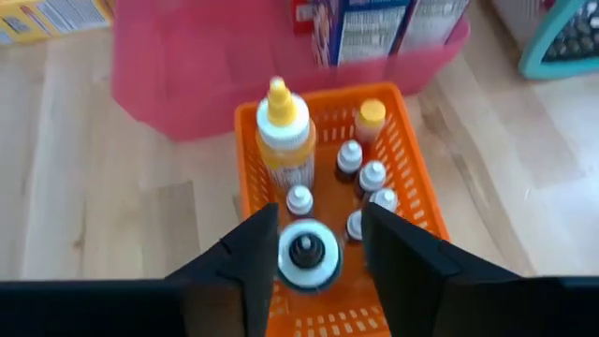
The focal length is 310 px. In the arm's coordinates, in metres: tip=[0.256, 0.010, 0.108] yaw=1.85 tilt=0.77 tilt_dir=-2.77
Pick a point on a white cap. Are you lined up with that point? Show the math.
White cap: pixel (307, 253)
Going straight down, the gripper lands at: (327, 245)
Gap right in the image ≈ -0.012 m
Gap up in the image ≈ -0.004 m
Image right, in the arm's axes = (cos(yaw), sin(yaw)) = (cos(1.85), sin(1.85)) = (-0.276, 0.961)
Image up, in the arm's axes = (-sin(yaw), cos(yaw)) = (-0.961, -0.276)
Move = gap right · image right + gap up · image up = -0.012 · (-0.276, 0.961) + (-0.004) · (-0.961, -0.276) = (0.007, -0.010) m
Target = tip + move = (0.256, 0.010) + (0.007, -0.010) = (0.263, 0.000) m
Length of the move = √(0.007² + (-0.010)²) = 0.012 m
Lined up (within 0.02 m)? 0.012 < 0.02, so yes
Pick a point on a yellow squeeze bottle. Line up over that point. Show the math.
Yellow squeeze bottle: pixel (285, 131)
Going straight down, the gripper lands at: (327, 245)
Gap right in the image ≈ -0.019 m
Gap up in the image ≈ 0.050 m
Image right, in the arm's axes = (cos(yaw), sin(yaw)) = (cos(1.85), sin(1.85)) = (-0.276, 0.961)
Image up, in the arm's axes = (-sin(yaw), cos(yaw)) = (-0.961, -0.276)
Move = gap right · image right + gap up · image up = -0.019 · (-0.276, 0.961) + 0.050 · (-0.961, -0.276) = (-0.043, -0.032) m
Target = tip + move = (0.256, 0.010) + (-0.043, -0.032) = (0.213, -0.022) m
Length of the move = √((-0.043)² + (-0.032)²) = 0.054 m
Lined up before moving (within 0.02 m)? 0.054 ≥ 0.02, so no
